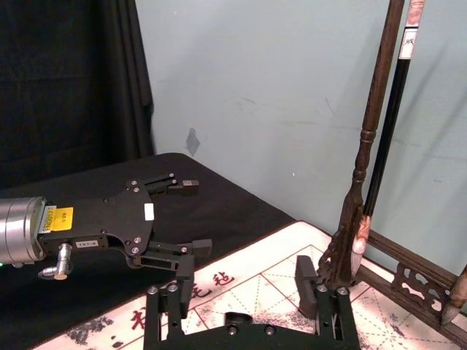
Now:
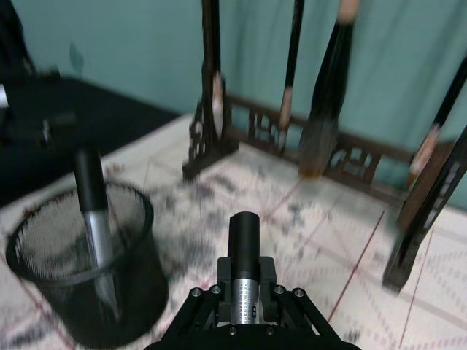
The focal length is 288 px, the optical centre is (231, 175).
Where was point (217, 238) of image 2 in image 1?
out of view
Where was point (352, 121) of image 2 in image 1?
out of view
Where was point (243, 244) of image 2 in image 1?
out of view
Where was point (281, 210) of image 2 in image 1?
out of view
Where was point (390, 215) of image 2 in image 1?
out of view
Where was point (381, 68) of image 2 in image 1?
out of view
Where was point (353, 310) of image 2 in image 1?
out of view
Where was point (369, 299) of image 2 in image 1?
out of view
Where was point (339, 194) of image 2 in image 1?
out of view
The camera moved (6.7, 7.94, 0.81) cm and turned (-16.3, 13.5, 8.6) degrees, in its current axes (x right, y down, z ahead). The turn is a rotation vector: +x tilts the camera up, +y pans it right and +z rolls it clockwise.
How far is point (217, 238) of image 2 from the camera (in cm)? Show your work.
In image 1: out of view, so can't triangulate
Depth by eye ~ 25.6 cm
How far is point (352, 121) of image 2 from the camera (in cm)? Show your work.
In image 1: out of view, so can't triangulate
Depth by eye ~ 36.4 cm
